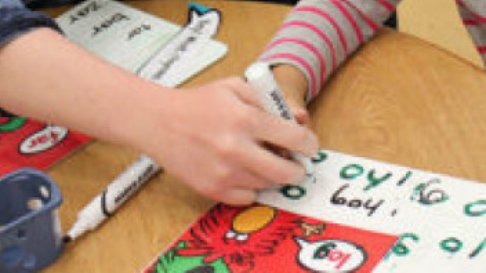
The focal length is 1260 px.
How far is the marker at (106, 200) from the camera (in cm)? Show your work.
Edge pixels: (65, 241), (153, 161)
True size parallel to the image plane ≈ 10.0 cm
Size in the image = √((153 − 65)² + (241 − 161)²) = 119 px
Distance = focal length × true size / size in the image = 1260 × 10.0 / 119 = 105.9 cm
